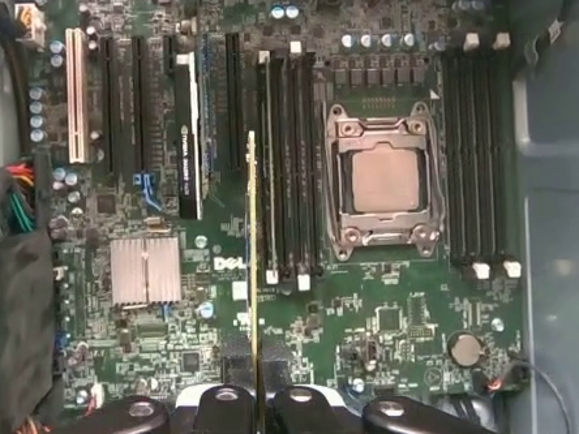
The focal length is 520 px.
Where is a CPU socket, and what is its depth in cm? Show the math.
Location: (384, 177)
Edges: (381, 119), (386, 244)
Apparent size = sqrt((386 - 381)^2 + (244 - 119)^2) = 125 px
Physical size: about 8.2 cm
Distance = focal length * physical size / apparent size = 520 * 8.2 / 125 = 34.1 cm
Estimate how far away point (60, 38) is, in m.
0.340
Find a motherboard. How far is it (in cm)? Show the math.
Location: (357, 73)
Edges: (50, 201), (514, 162)
Apparent size = sqrt((514 - 50)^2 + (201 - 162)^2) = 466 px
Physical size: about 31.0 cm
Distance = focal length * physical size / apparent size = 520 * 31.0 / 466 = 34.6 cm
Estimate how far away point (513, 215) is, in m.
0.342
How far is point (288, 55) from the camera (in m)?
0.333
